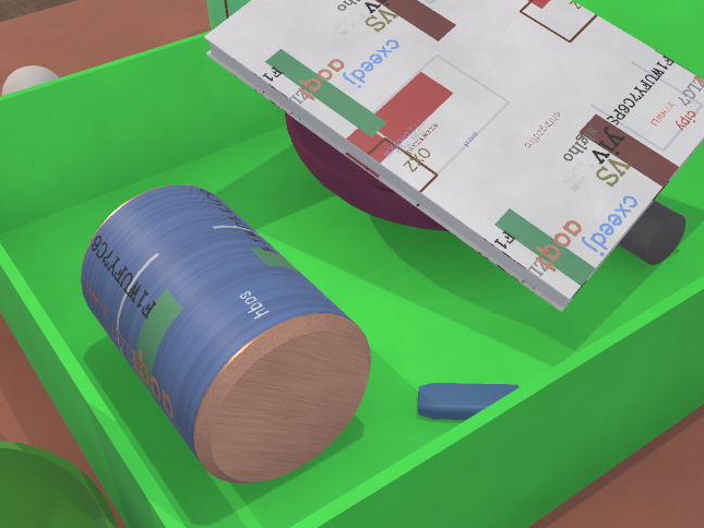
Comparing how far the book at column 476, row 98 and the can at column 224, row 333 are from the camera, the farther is the book.
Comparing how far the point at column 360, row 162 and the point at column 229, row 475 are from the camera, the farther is the point at column 360, row 162.
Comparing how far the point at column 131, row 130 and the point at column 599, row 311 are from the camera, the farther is the point at column 131, row 130.
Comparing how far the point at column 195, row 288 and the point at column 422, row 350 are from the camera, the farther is the point at column 422, row 350.
